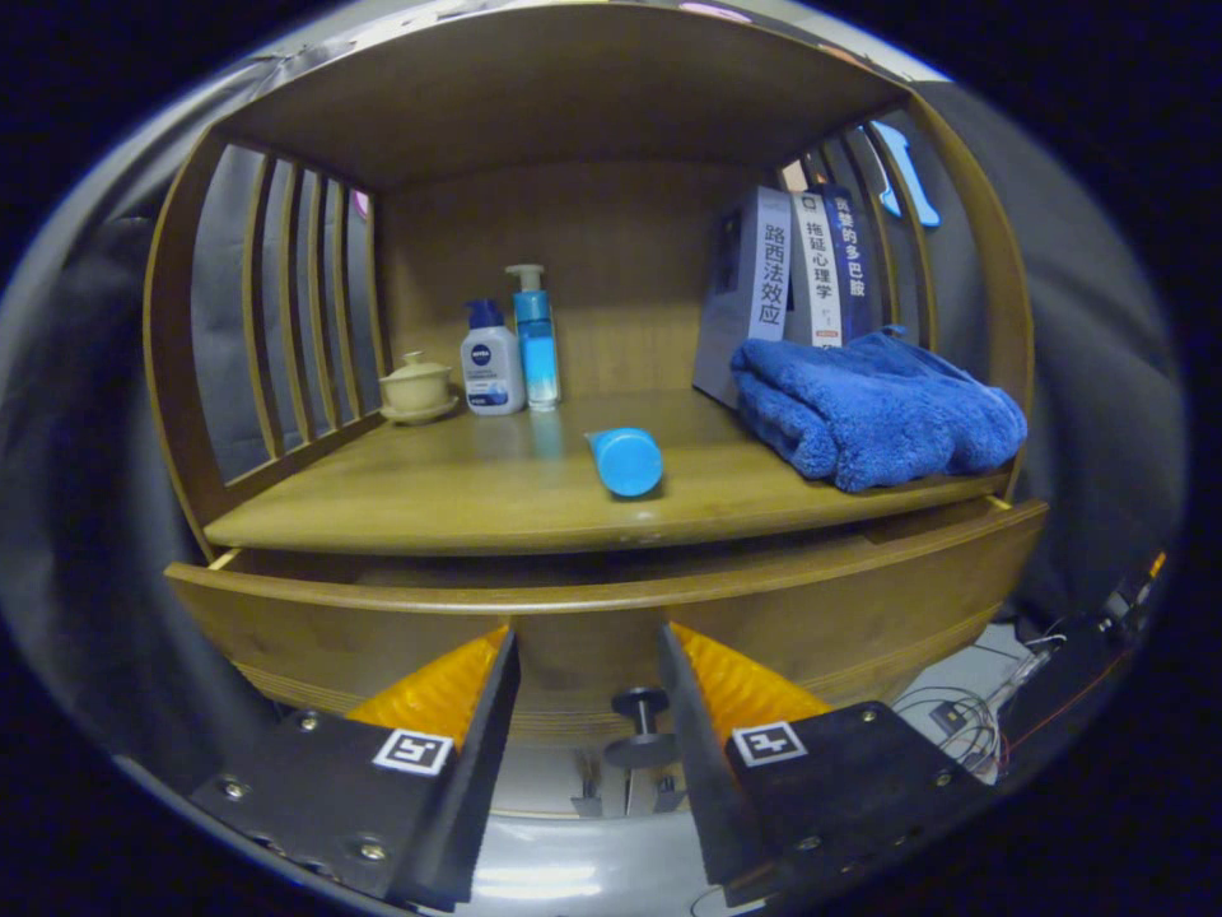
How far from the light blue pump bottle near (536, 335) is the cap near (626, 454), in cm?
27.6cm

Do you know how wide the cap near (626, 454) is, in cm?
3.1cm

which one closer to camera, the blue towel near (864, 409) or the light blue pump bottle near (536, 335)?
the blue towel

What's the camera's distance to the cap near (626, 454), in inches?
7.7in

